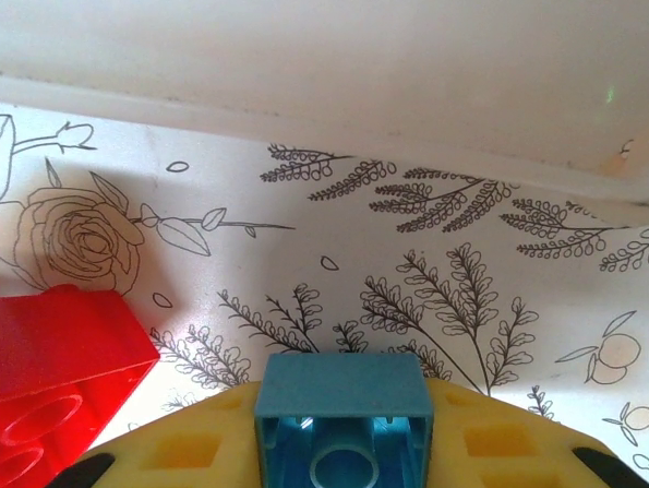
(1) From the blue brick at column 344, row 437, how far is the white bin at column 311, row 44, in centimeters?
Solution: 7.4 centimeters
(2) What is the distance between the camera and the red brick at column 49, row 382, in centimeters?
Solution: 7.0 centimeters
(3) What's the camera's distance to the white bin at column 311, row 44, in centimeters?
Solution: 7.7 centimeters
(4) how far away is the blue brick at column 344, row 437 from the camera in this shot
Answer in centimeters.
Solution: 8.2 centimeters
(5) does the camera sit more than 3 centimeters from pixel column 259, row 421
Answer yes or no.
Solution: yes
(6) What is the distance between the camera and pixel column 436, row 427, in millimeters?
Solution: 76 millimeters
